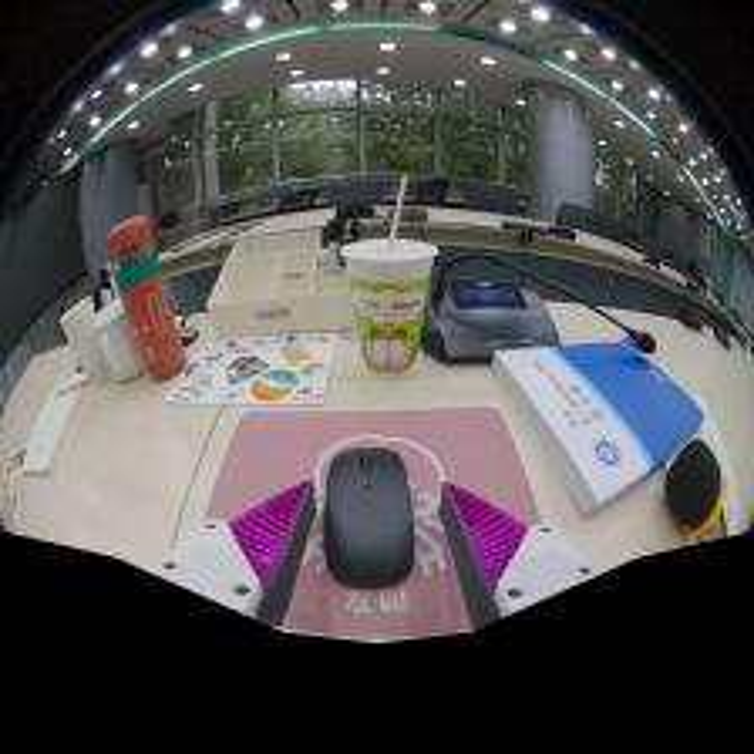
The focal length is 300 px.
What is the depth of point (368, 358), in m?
0.312
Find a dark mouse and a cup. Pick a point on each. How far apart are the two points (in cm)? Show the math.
Dark mouse: pixel (368, 499), depth ≈ 18.3 cm
Cup: pixel (388, 284), depth ≈ 24.9 cm
Offset in the image plane ≈ 16.2 cm
Depth offset = 24.9 - 18.3 = 6.6 cm
Total distance = sqrt(offset in the image plane^2 + depth offset^2) = sqrt(16.2^2 + 6.6^2) = 17.5 cm
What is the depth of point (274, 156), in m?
3.541
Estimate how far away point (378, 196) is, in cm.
266.6
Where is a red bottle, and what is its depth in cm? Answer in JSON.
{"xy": [163, 334], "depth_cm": 30.3}
